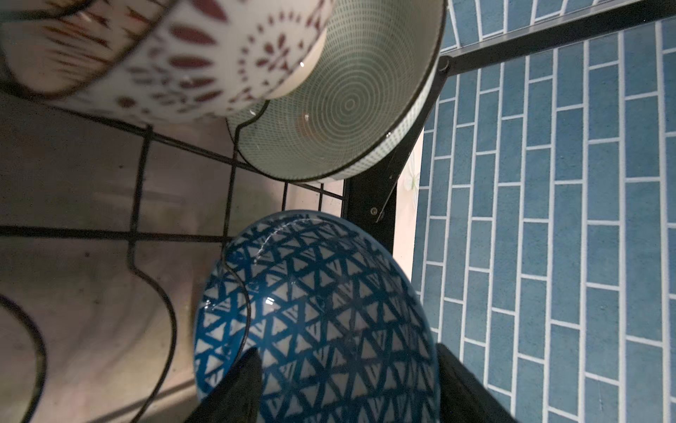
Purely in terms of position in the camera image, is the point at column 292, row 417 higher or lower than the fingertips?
In the camera image, the point at column 292, row 417 appears lower than the fingertips.
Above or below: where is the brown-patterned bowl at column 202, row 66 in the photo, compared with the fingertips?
In the photo, the brown-patterned bowl at column 202, row 66 is above the fingertips.
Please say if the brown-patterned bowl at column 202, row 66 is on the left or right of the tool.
Left, I think.
